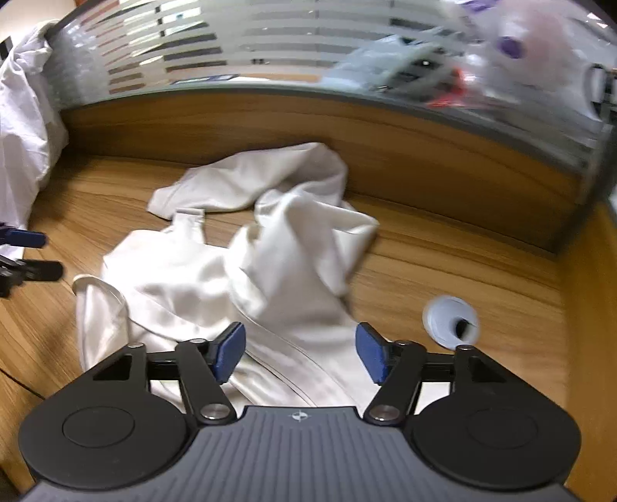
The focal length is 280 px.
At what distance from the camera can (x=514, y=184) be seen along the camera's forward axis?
28.6 cm

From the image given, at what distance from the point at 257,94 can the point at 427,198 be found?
10.53 inches

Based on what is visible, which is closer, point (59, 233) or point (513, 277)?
point (513, 277)

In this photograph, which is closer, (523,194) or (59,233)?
(523,194)

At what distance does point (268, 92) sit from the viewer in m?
0.324

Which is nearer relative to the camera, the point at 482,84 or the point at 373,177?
the point at 482,84

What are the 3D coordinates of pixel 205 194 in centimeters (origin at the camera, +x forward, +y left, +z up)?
(39.4, 13.6, 9.3)

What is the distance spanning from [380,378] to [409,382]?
0.023 meters

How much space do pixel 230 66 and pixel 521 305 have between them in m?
0.499

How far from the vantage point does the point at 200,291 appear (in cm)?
26.9

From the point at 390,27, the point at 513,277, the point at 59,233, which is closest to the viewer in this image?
the point at 390,27

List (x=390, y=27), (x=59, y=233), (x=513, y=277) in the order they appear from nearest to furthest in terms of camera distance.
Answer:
1. (x=390, y=27)
2. (x=513, y=277)
3. (x=59, y=233)

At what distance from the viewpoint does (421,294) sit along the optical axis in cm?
29.8

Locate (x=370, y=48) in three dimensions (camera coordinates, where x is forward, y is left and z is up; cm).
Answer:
(26.4, -8.3, 24.5)

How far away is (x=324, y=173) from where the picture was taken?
373 mm

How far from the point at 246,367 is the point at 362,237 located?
0.183m

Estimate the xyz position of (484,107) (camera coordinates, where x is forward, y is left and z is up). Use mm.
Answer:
(258, -223, 182)

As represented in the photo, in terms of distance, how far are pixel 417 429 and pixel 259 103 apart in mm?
385

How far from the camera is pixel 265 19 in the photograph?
0.874 ft

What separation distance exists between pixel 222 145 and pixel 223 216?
0.125 m

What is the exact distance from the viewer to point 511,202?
30.4 cm

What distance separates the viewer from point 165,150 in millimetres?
463

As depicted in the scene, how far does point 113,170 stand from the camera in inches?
19.28
